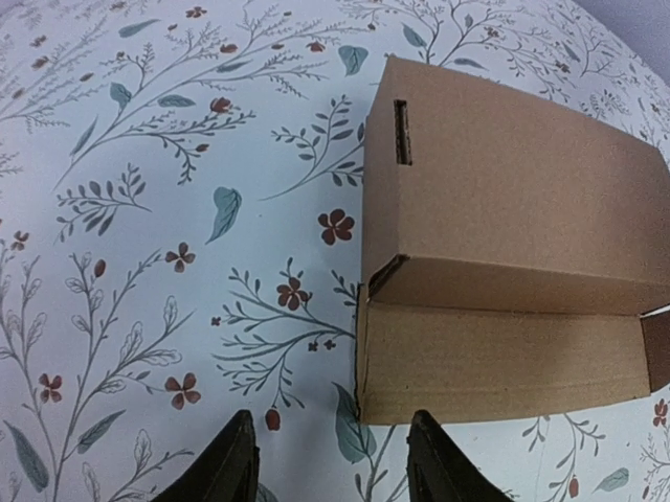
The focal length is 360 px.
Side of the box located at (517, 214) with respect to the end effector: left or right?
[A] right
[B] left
A
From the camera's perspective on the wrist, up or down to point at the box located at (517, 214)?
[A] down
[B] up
B
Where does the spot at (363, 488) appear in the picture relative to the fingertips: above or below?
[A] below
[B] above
A
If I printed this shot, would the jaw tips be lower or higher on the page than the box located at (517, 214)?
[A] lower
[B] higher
A
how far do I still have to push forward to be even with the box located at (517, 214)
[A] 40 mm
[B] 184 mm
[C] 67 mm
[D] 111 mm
A
